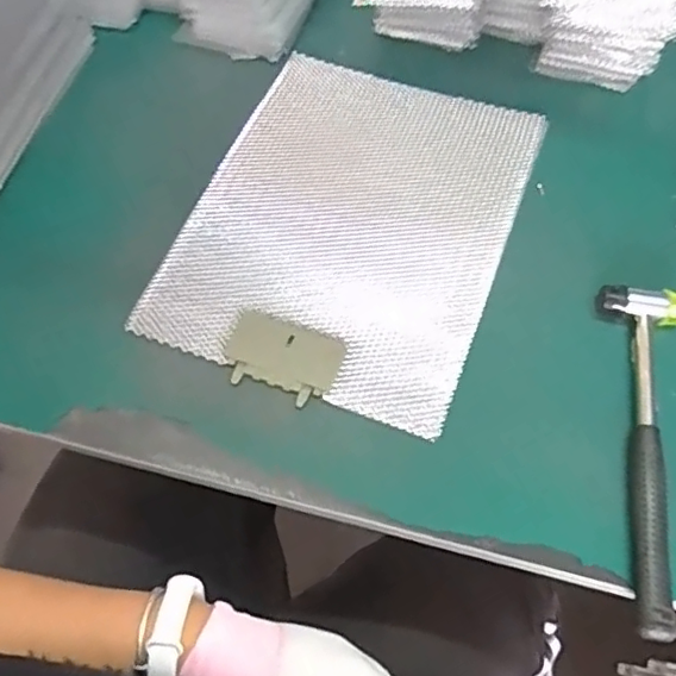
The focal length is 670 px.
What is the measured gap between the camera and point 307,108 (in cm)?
60.8

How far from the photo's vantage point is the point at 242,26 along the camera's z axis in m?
0.639

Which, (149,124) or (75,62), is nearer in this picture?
(75,62)

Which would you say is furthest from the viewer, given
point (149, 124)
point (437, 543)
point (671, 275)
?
point (149, 124)

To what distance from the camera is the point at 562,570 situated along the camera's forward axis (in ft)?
1.418

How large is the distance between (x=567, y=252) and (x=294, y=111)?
0.883ft

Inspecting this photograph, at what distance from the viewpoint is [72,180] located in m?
0.834

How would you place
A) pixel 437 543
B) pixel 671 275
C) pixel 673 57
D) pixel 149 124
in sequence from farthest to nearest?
1. pixel 149 124
2. pixel 673 57
3. pixel 671 275
4. pixel 437 543

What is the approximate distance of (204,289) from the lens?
20.80 inches

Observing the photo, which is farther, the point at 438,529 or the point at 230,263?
the point at 230,263

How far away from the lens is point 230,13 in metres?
0.636

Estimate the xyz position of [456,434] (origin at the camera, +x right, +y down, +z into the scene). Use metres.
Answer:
(0.083, 0.068, 0.471)

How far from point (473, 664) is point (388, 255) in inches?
13.33

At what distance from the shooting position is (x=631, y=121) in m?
0.612

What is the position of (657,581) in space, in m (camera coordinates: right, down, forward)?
(0.195, 0.148, 0.410)

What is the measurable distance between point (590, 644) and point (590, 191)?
27.40 inches

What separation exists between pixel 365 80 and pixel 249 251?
22.5 cm

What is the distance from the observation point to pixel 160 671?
1.265ft

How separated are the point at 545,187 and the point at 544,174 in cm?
1.5

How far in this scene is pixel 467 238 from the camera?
0.555 m

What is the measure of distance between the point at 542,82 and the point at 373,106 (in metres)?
0.167

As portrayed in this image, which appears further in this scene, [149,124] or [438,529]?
[149,124]

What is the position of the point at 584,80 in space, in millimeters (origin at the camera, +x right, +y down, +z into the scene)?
(231, -241, 630)
